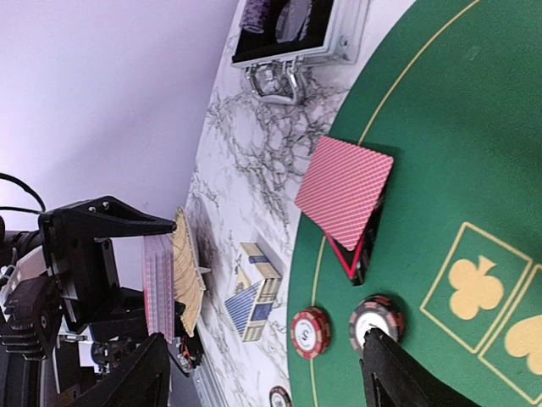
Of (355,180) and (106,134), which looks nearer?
(355,180)

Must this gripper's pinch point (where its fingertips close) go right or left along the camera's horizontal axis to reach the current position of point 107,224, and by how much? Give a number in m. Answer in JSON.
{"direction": "left", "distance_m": 0.108}

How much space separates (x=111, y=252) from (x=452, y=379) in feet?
0.889

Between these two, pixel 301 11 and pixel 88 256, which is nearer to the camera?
pixel 88 256

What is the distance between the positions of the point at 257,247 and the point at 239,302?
0.064 metres

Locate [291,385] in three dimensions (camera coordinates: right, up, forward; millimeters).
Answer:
(26, -172, 236)

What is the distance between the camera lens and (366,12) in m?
0.195

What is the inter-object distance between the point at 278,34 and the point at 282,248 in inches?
9.21

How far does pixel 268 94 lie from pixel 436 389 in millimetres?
308

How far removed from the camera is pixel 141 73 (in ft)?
1.618

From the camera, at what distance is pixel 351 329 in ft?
0.571

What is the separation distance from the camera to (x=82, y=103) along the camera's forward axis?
1.533 feet

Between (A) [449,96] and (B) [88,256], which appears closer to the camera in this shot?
(A) [449,96]

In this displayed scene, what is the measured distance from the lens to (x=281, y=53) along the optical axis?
24.4cm

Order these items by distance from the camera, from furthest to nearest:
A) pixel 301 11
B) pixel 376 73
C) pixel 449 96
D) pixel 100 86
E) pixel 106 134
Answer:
pixel 106 134
pixel 100 86
pixel 301 11
pixel 376 73
pixel 449 96

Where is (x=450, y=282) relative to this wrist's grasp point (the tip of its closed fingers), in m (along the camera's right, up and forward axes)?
(0.097, 0.009, 0.036)

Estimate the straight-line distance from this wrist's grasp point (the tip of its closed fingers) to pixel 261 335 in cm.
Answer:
22.4

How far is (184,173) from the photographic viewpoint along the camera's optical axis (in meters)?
0.628

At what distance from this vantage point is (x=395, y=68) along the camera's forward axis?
0.559 feet

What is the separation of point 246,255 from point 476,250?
8.70 inches

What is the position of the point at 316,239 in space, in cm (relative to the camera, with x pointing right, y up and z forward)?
(4.2, -3.1, 23.2)

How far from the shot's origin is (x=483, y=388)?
0.097 metres

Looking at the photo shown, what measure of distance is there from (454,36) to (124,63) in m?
0.536

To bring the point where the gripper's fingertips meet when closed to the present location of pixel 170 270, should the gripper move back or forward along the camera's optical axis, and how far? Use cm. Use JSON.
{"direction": "forward", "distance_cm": 6.6}

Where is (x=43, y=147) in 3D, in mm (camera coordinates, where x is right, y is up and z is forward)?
(-445, 109, 466)

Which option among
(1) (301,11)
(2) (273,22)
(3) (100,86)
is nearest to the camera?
(1) (301,11)

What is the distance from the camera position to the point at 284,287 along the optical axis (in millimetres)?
269
